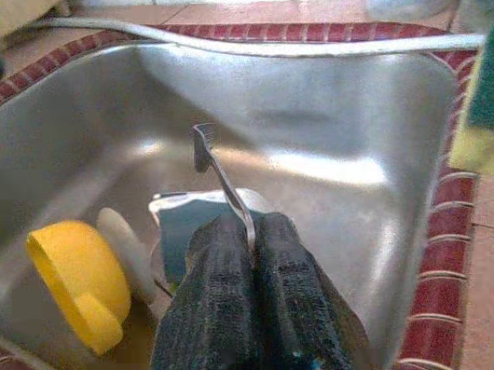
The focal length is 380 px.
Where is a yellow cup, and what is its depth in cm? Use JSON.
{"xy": [76, 265], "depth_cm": 26.9}
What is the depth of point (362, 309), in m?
0.28
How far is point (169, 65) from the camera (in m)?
0.41
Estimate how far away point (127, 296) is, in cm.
29.2
